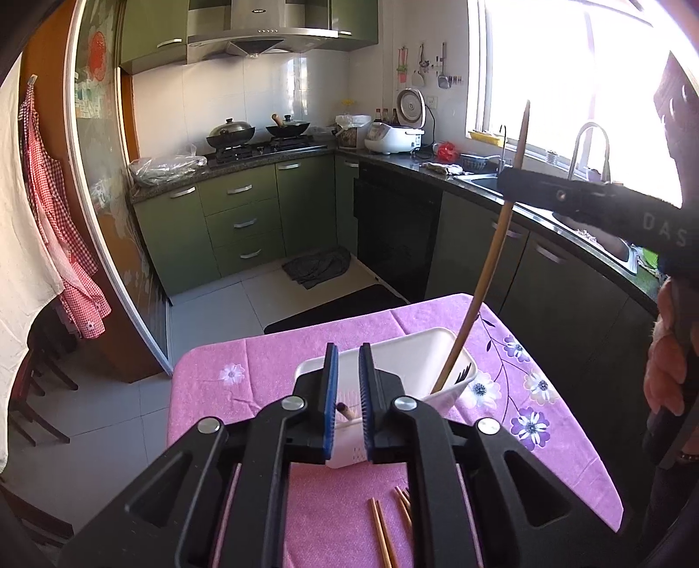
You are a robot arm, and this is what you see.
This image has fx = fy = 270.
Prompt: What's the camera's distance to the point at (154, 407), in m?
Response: 0.957 m

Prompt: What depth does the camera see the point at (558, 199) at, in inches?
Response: 3.6 in

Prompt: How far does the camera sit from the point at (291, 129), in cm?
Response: 152.9 cm

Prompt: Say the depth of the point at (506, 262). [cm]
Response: 83.3 cm

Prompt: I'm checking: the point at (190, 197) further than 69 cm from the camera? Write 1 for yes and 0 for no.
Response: 1

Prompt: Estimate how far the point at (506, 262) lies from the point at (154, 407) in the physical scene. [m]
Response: 1.648 m

